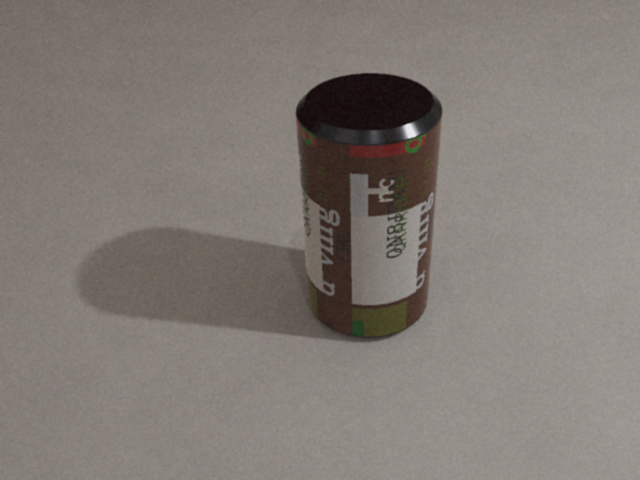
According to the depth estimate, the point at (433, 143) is 11.5 inches from the camera.
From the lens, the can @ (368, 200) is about 11.6 inches away.
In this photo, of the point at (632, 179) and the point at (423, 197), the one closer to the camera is the point at (423, 197).
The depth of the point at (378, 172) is 11.2 inches.
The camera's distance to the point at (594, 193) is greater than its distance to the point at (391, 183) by 6.3 inches.
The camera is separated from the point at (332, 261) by 12.7 inches.
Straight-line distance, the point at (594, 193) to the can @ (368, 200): 8.9 inches.
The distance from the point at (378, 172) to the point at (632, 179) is 10.2 inches.
